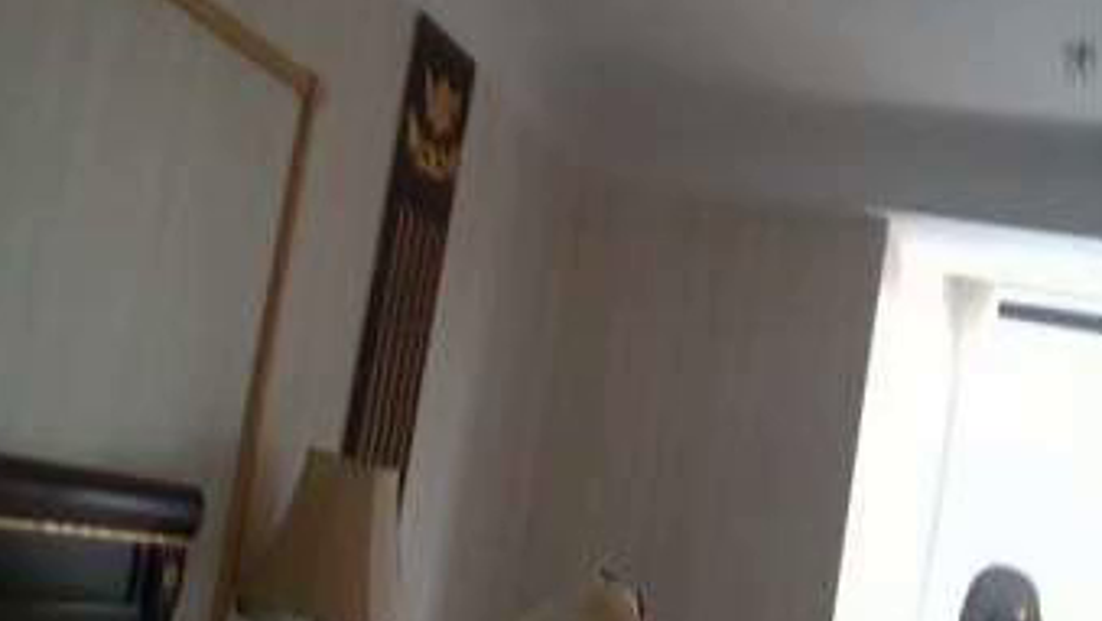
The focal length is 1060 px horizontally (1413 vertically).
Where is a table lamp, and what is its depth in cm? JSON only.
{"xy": [326, 557], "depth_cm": 247.6}
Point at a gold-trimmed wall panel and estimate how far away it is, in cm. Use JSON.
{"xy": [164, 290], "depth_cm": 230.6}
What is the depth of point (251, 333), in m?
2.561
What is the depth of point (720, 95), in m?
3.764
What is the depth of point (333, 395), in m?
2.866
